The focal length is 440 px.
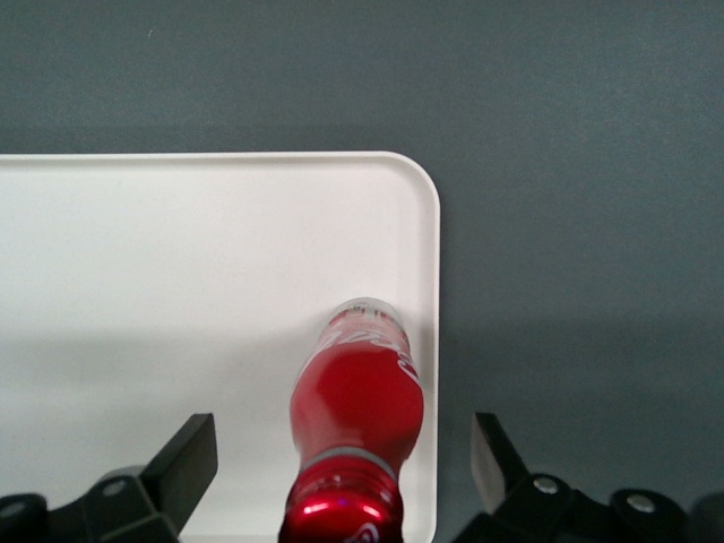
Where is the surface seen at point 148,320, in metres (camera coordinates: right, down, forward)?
(-0.140, 0.031, 0.277)

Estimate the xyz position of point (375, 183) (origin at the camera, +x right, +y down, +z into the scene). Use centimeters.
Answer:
(0.5, -5.4, 26.9)

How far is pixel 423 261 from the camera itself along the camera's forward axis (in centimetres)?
27.3

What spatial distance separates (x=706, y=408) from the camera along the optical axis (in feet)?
0.944

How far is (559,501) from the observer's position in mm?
89

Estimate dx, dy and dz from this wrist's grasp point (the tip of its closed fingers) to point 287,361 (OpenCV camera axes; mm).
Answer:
(-41, 4, 125)

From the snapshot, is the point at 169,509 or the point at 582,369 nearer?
the point at 169,509

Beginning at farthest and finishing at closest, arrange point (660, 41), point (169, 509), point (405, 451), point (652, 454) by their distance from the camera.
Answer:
point (652, 454) → point (660, 41) → point (405, 451) → point (169, 509)

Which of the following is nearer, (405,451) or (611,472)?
(405,451)

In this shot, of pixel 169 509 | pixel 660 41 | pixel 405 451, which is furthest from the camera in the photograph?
pixel 660 41

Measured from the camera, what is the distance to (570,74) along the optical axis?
266 millimetres

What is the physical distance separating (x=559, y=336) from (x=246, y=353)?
203mm

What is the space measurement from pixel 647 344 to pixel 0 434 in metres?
0.428

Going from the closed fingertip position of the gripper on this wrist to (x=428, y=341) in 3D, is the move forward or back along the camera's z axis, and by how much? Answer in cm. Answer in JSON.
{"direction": "forward", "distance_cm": 12.2}

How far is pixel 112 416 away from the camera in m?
0.283

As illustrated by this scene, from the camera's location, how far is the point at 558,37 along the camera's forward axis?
264 millimetres

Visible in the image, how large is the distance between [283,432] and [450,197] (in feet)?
0.611

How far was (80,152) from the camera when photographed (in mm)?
269

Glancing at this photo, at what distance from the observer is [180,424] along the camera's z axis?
11.18 inches

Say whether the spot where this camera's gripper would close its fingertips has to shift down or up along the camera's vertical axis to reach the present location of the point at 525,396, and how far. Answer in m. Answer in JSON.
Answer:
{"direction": "down", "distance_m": 0.029}

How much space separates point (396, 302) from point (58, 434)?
0.239m

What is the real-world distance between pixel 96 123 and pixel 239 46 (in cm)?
10.0

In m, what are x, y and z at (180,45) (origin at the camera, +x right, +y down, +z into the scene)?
(-0.114, -0.138, 0.263)

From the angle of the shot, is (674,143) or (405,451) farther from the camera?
(674,143)

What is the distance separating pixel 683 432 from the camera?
0.289 metres

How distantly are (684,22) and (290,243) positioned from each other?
10.89 inches

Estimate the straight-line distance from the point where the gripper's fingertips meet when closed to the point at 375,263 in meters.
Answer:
0.133
